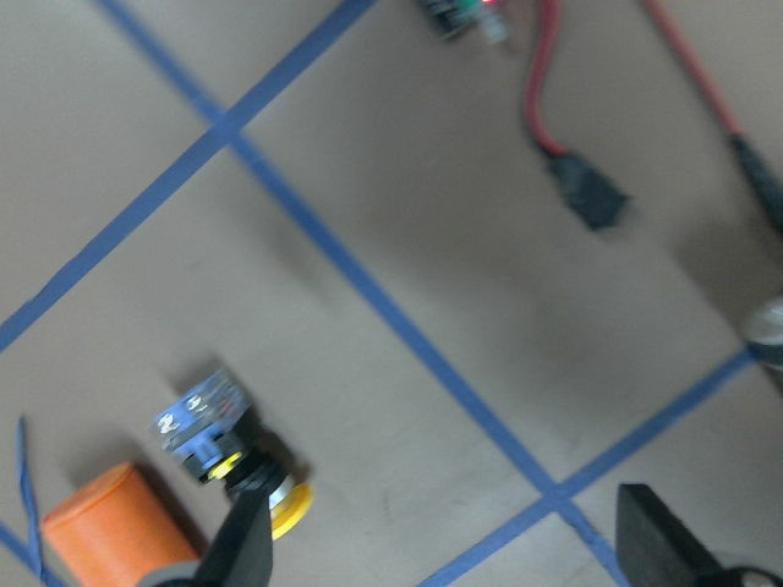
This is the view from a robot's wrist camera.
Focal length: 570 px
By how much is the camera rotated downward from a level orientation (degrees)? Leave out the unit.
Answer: 80
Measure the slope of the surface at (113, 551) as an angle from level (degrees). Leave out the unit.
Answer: 19
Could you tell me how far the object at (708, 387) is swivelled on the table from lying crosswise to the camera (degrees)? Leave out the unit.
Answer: 41
